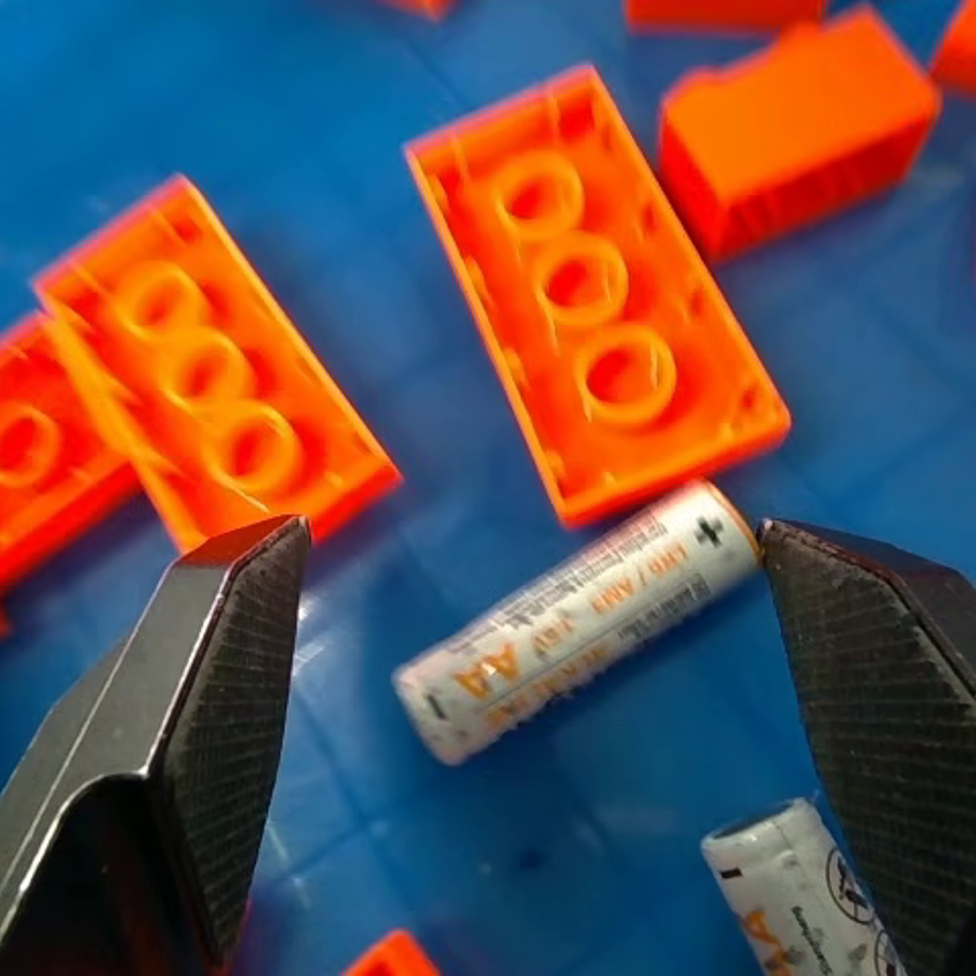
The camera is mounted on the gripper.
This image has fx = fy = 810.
Length of the battery (longest side)? Use cm. Tell me briefly. Roughly 5.1 cm at its longest.
In this image, is the battery narrower than 3 cm? Yes
I'd like the distance from the camera to the battery. Use cm. Tell me briefly. It's roughly 10.5 cm from the lens.
